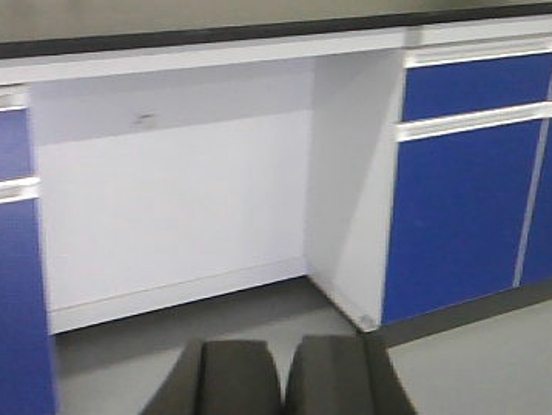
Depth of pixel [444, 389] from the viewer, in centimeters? That's 159.5 cm.
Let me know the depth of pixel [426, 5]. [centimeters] 143.6 cm from the camera.
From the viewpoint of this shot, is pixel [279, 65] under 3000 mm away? Yes
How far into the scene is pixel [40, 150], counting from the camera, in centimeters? Roughly 153.7 cm from the viewpoint.
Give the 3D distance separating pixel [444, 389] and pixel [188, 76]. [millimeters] That's roughly 848 mm.
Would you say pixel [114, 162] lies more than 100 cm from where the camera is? Yes
